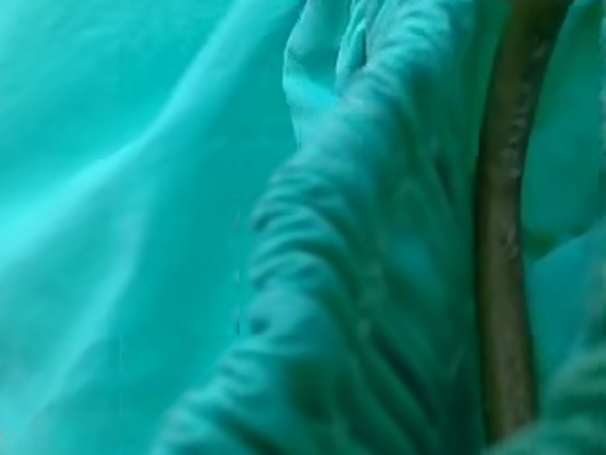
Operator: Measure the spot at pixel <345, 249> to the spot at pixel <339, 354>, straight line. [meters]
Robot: 0.011 meters
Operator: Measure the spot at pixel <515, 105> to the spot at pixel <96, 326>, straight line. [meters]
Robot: 0.085 meters
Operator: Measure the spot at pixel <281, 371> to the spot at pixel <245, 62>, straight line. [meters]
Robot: 0.090 meters
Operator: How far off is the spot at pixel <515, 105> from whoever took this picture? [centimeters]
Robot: 9.1 centimeters
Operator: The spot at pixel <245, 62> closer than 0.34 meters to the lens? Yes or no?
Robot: yes
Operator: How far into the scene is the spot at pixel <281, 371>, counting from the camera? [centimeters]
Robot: 7.3 centimeters
